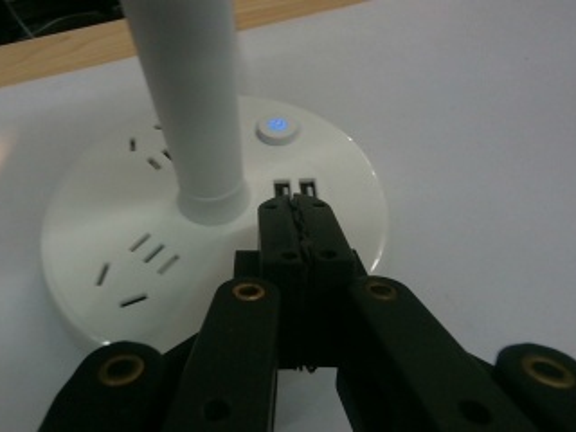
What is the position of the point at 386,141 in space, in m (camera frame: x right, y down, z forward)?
(0.047, -0.036, 0.193)

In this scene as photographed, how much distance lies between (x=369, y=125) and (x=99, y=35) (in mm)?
222

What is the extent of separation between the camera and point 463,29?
10.10 inches

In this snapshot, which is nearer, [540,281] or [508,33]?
[540,281]

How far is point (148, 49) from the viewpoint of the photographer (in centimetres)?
7.9

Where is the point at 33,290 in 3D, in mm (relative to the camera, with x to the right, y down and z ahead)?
(-97, 28, 140)

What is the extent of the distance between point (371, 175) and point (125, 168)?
0.089 m

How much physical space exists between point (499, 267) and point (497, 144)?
0.070 meters

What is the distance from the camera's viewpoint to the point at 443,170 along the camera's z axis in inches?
7.20

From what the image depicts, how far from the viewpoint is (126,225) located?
0.123 metres

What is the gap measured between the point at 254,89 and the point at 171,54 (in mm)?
144

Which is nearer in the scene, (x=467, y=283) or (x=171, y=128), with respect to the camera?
(x=171, y=128)

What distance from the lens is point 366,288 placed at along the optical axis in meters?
0.074

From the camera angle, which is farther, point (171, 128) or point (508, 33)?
point (508, 33)

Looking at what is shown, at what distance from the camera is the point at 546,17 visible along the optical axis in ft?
0.874

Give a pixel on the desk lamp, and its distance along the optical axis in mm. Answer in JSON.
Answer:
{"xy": [215, 224], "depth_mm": 123}

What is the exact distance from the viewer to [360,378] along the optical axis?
6.9 cm

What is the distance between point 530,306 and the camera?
14.4cm
